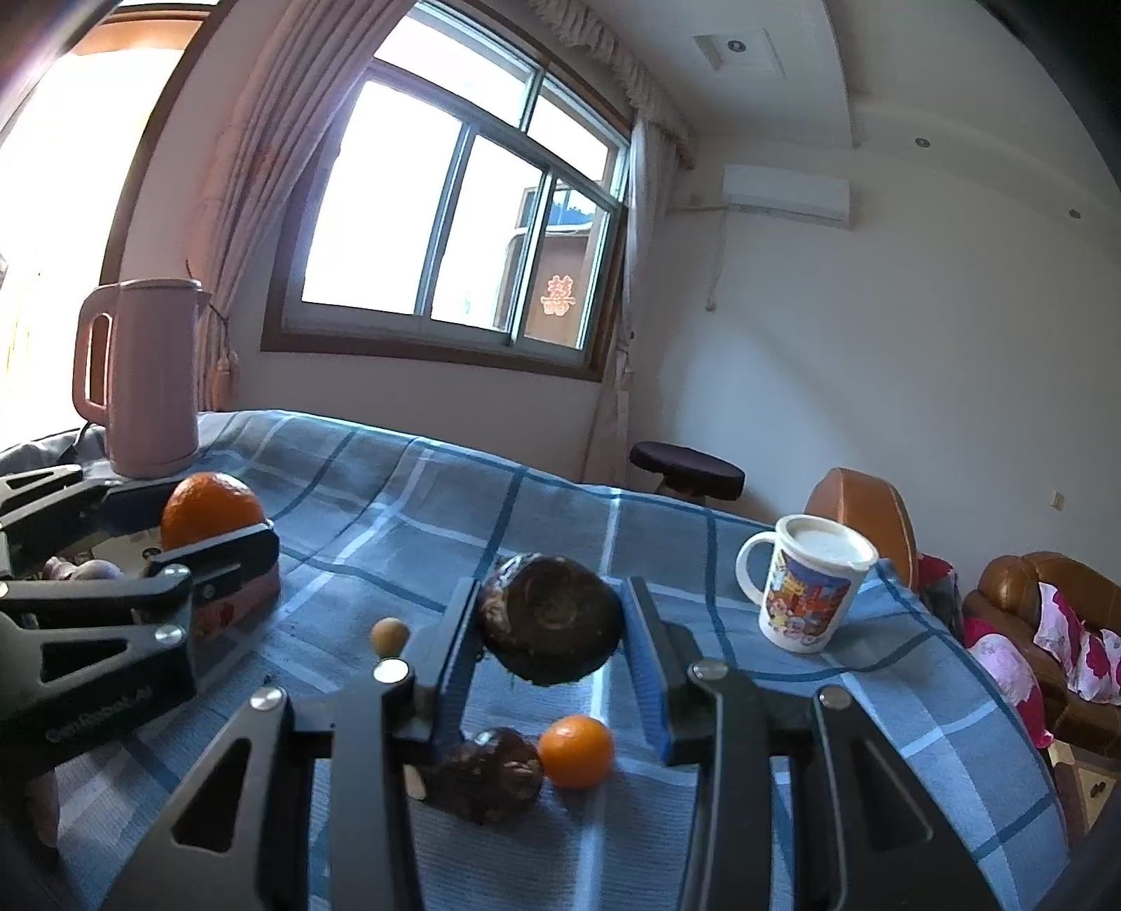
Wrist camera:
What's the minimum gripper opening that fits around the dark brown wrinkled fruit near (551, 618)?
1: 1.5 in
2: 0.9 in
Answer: 1
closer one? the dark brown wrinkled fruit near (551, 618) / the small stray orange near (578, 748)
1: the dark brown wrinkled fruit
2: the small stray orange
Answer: 1
